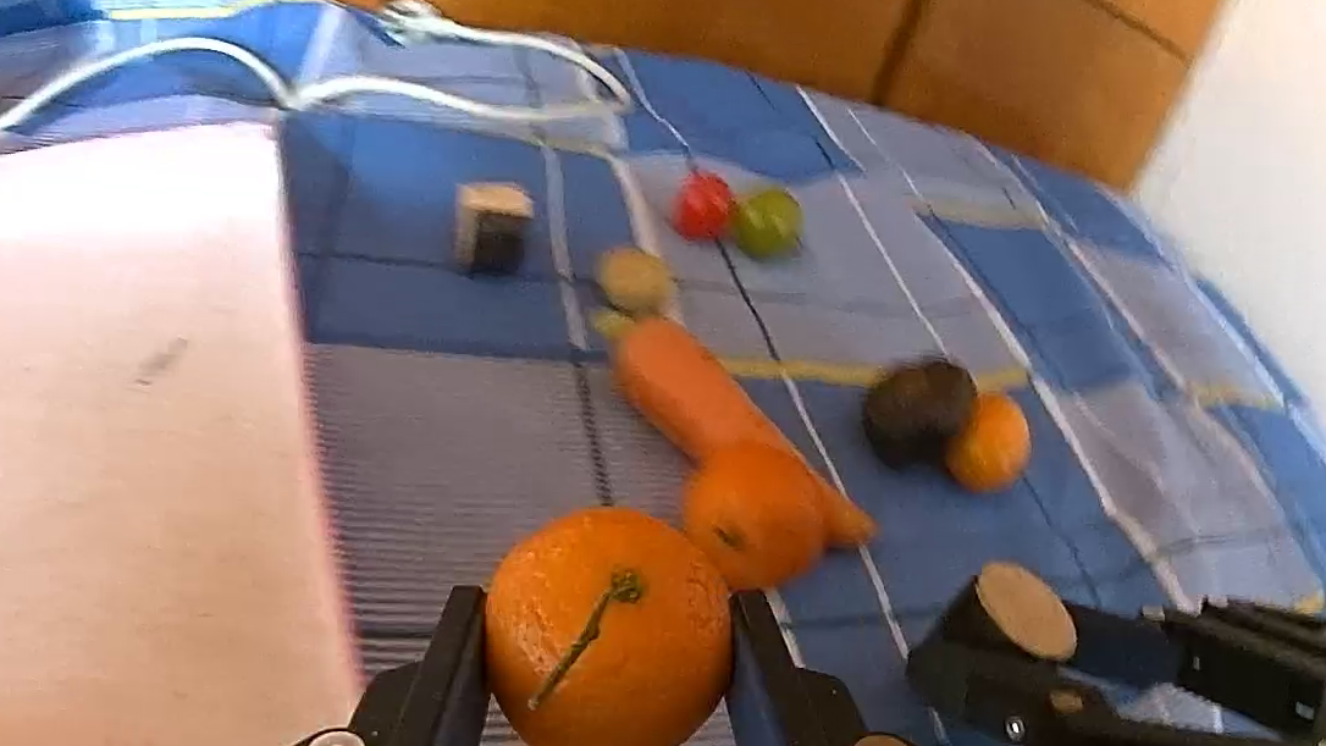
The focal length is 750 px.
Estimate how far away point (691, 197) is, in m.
0.324
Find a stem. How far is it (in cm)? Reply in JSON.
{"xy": [626, 586], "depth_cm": 10.6}
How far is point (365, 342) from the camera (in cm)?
24.2
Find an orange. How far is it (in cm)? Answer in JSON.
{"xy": [613, 697], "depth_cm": 9.8}
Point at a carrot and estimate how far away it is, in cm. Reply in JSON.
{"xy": [674, 382], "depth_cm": 22.9}
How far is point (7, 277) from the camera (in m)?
0.217
